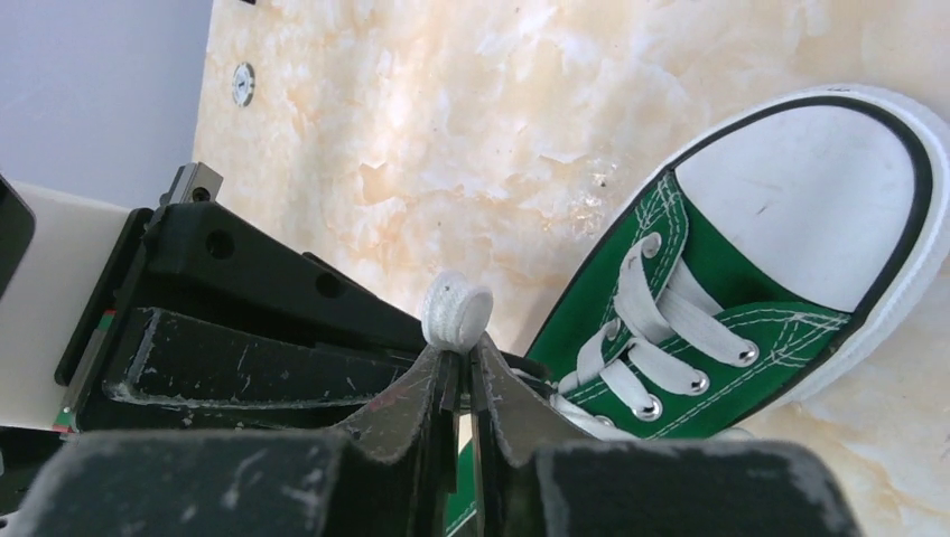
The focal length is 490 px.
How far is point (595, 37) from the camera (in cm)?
22.5
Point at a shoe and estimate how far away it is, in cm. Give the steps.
Location: (760, 267)
Opposite edges: (652, 174), (856, 364)
Apparent size = √((856 - 652)² + (364 - 174)²) = 279 px
Physical size ≈ 8.9 cm
Depth = focal length · physical size / apparent size = 490 · 8.9 / 279 = 15.6 cm
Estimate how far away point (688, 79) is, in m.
0.199
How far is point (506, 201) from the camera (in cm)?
26.3
